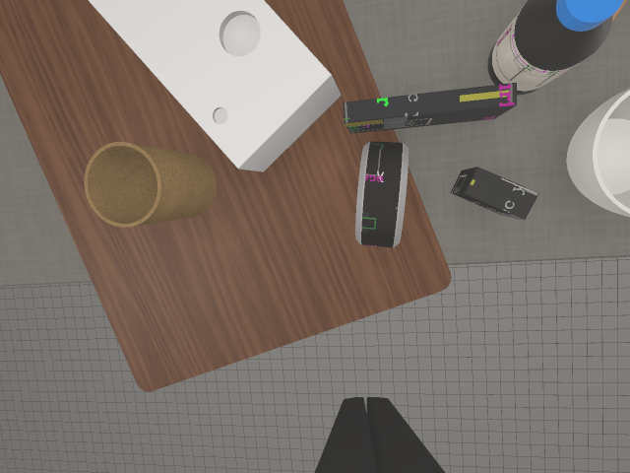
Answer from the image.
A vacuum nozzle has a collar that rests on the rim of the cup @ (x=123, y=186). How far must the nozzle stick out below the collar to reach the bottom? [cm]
9.8 cm
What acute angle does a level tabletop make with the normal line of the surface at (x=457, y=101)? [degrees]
90°
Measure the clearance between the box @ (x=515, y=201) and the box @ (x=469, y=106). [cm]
4.1 cm
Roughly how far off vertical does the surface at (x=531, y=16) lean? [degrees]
30°
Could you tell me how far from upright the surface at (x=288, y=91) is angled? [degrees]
90°
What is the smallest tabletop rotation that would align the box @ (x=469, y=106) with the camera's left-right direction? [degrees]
4°
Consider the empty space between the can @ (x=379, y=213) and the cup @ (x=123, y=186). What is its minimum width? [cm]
14.5 cm
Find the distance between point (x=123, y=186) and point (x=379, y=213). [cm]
22.5 cm
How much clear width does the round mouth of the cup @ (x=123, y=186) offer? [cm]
5.9 cm
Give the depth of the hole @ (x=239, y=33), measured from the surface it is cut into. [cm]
0.8 cm
